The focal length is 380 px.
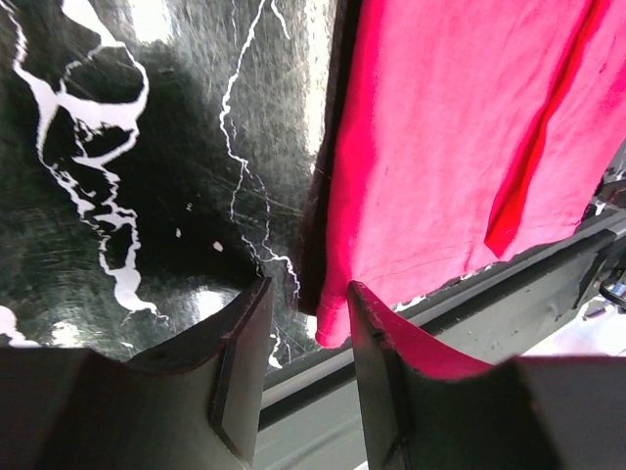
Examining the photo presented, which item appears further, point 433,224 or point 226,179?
point 433,224

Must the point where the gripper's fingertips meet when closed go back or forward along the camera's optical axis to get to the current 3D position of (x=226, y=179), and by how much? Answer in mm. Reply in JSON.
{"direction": "back", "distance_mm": 29}

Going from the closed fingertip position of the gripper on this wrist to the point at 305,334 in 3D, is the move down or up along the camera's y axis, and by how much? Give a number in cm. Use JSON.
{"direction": "down", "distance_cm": 2.7}

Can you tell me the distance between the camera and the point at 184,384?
56 millimetres

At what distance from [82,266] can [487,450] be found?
4.35 inches

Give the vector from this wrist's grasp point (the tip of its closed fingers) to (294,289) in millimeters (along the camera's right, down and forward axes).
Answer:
(-6, 2, 13)

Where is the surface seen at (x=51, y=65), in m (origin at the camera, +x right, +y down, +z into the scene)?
(-0.058, -0.038, 0.083)

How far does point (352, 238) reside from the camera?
146 millimetres

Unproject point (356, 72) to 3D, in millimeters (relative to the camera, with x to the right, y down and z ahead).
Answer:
(13, -52, 120)

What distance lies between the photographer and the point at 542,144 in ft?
0.630

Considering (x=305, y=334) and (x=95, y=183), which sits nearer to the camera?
(x=95, y=183)

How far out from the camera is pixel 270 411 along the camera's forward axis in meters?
0.207

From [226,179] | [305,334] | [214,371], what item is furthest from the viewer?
[305,334]

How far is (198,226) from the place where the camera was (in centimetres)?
12.3

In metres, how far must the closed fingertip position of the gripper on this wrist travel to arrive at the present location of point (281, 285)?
0.014

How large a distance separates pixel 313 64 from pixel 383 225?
2.78 inches

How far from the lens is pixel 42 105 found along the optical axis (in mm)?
86

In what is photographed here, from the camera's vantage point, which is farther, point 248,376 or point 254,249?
point 254,249

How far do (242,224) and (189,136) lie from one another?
36 mm

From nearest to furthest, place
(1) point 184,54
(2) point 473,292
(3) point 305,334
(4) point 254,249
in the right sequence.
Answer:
(1) point 184,54 < (4) point 254,249 < (3) point 305,334 < (2) point 473,292

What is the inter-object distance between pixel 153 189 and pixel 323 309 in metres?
0.085

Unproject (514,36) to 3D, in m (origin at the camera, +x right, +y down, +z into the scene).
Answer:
(0.079, -0.080, 0.149)

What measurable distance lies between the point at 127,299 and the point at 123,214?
3.0 centimetres

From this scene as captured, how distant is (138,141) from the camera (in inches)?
3.94

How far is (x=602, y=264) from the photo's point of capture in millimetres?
370

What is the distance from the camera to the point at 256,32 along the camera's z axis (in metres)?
0.102

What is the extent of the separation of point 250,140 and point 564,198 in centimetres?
21.6
